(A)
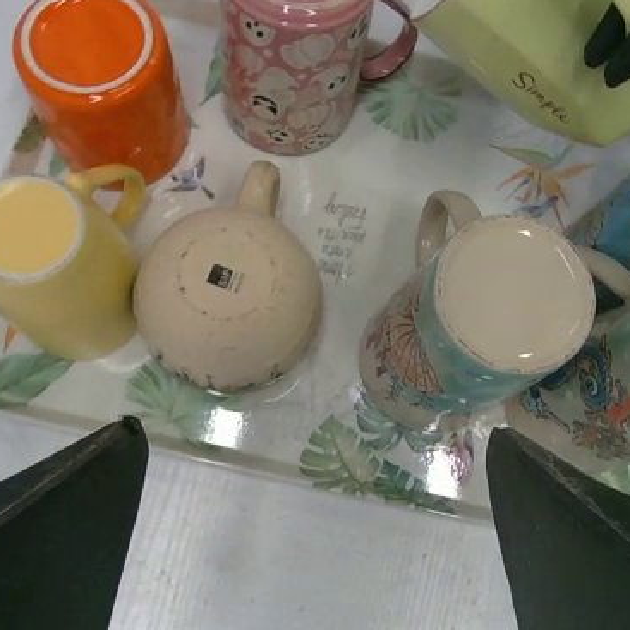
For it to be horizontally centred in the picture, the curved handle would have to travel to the right.
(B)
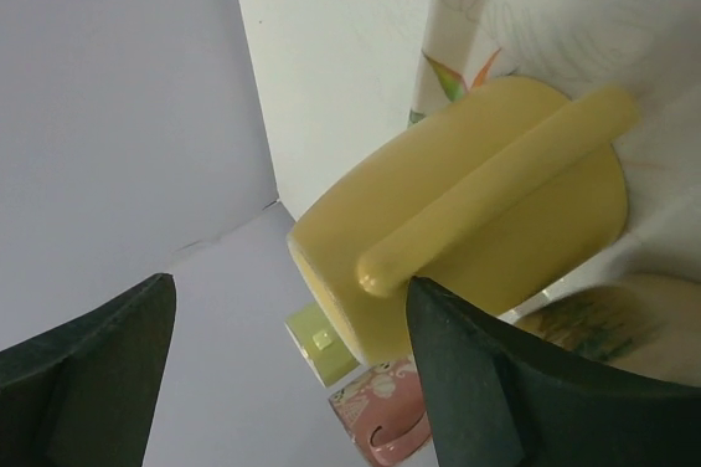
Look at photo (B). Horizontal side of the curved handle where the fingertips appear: left
